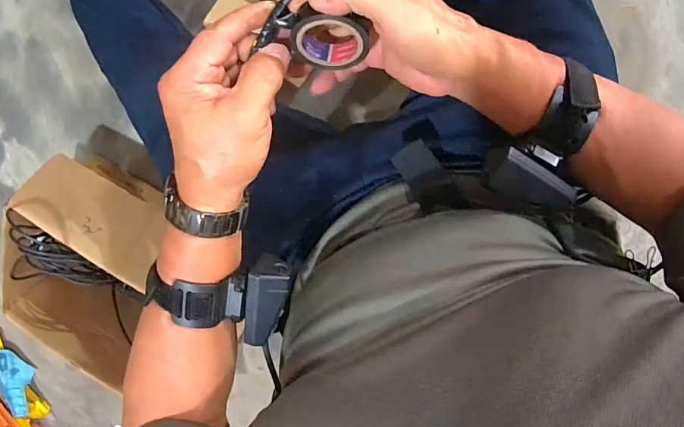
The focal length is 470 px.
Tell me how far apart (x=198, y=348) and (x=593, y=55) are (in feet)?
1.298

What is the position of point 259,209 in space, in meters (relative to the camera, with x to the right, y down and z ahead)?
(-0.087, -0.004, 0.490)

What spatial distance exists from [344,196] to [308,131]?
0.094 m

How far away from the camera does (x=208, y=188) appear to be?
0.286 metres

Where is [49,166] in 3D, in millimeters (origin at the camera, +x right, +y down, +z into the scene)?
(-529, -66, 728)

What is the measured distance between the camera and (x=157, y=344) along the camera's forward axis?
12.72 inches

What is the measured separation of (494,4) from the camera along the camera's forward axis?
0.340m

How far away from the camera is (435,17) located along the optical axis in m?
0.259

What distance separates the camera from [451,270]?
28.4 centimetres

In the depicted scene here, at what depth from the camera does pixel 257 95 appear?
0.270m

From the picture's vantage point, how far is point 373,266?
32.0 centimetres

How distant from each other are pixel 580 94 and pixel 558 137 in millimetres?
32

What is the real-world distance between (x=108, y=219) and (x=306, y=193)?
0.464 meters

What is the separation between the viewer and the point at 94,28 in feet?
2.019

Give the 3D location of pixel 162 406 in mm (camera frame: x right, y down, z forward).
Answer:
(-133, 155, 322)

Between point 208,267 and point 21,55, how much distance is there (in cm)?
95.7

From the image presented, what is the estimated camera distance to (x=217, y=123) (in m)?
0.264
